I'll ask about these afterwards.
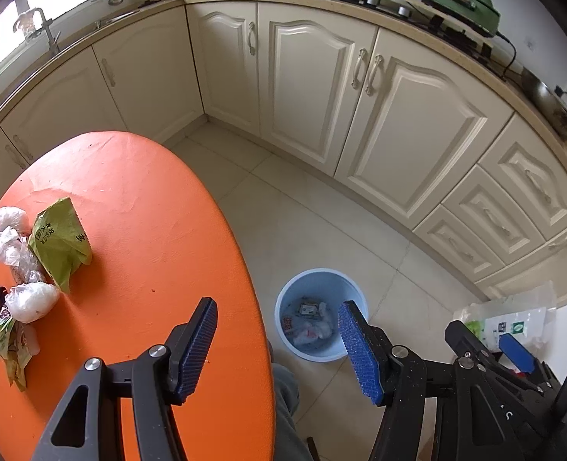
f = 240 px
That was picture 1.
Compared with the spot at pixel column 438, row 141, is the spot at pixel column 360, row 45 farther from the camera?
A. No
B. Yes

A

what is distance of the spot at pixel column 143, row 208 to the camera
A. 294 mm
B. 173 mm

B

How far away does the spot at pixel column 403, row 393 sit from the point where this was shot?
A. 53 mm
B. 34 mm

A

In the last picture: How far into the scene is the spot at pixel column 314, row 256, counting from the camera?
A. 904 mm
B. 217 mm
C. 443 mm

A

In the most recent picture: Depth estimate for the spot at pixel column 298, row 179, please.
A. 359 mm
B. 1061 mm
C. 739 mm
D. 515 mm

B

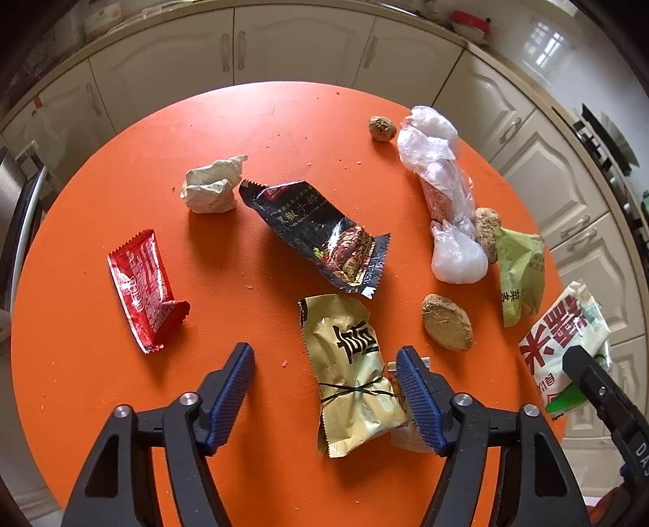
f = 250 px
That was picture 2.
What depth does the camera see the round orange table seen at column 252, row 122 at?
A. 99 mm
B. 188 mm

B

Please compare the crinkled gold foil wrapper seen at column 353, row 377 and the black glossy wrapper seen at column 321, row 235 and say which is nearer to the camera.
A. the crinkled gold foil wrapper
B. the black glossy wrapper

A

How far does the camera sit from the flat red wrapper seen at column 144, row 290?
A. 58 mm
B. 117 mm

B

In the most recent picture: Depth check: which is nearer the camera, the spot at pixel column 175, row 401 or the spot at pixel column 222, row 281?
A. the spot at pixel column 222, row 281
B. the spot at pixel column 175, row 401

B

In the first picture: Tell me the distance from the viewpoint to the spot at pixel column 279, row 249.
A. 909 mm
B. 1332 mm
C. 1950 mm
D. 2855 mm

A

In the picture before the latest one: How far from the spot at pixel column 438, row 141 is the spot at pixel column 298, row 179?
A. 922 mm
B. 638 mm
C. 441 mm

B

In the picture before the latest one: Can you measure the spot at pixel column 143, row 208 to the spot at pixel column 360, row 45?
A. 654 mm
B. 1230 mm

A

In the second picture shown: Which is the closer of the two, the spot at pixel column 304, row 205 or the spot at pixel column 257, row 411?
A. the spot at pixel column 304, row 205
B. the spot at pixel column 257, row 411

B

